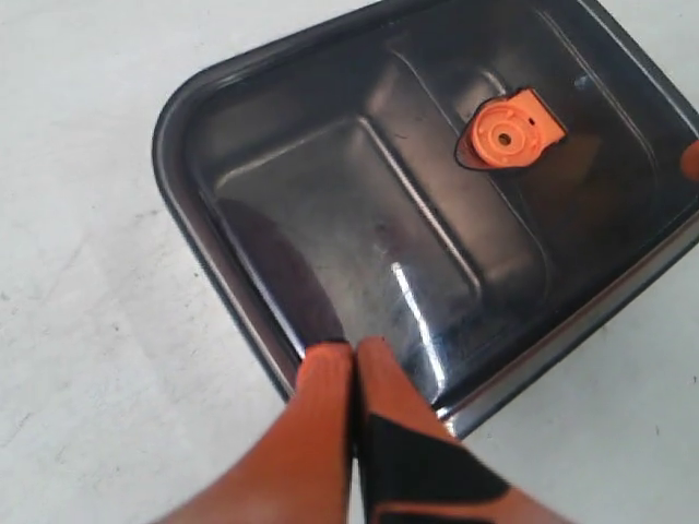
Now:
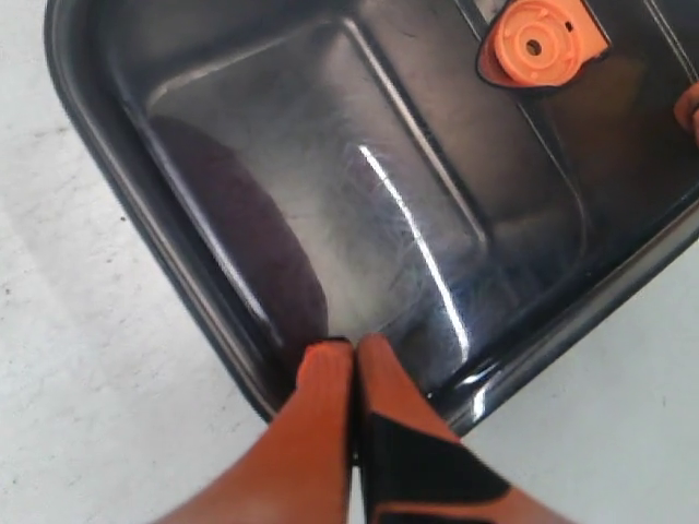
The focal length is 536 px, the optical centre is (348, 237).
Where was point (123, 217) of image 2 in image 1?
[197, 273]
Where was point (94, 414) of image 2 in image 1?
[174, 420]
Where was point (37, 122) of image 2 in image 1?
[138, 208]
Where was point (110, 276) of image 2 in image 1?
[186, 317]
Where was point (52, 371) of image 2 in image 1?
[146, 387]
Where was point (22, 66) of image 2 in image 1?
[128, 170]
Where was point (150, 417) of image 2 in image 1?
[214, 424]
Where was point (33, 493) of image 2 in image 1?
[130, 479]
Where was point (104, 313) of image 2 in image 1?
[182, 345]
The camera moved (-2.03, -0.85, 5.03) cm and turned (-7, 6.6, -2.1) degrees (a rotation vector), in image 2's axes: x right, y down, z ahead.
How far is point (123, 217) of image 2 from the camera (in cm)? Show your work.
In image 1: (197, 273)
Lens distortion: small
With the camera's turn undone = (197, 273) rotated by (7, -6.6, 2.1) degrees = (128, 201)
Parallax in y = 201 - 217 = -16 px
Pixels from centre = 201 - 237 = -36 px
Depth = (focal length × move down - pixels from centre × move ahead) / parallax = (536 × (-0.85) - (-36) × 5.03) / (-16) = (-455.6 - (-181.08)) / (-16) = -274.52 / (-16) = 17.2 cm
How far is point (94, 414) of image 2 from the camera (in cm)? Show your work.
In image 1: (174, 420)
Lens distortion: small
With the camera's turn undone = (174, 420) rotated by (7, -6.6, 2.1) degrees = (104, 348)
Parallax in y = 348 - 414 = -66 px
Pixels from centre = 348 - 237 = 111 px
Depth = (focal length × move down - pixels from centre × move ahead) / parallax = (536 × (-0.85) - 111 × 5.03) / (-66) = (-455.6 - 558.33) / (-66) = -1013.93 / (-66) = 15.4 cm
